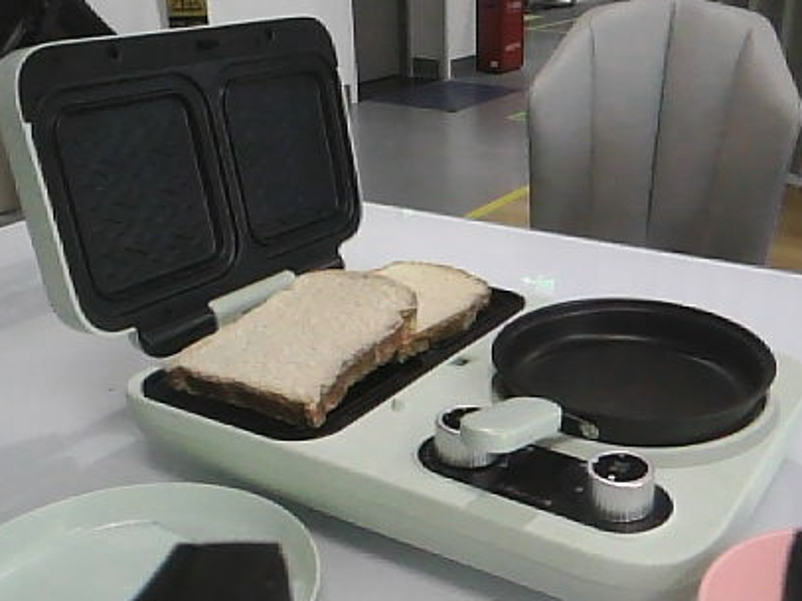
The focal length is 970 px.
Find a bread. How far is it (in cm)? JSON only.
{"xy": [285, 362], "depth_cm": 54.4}
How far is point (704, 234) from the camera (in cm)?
182.2
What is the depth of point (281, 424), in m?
0.521
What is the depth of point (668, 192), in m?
1.839
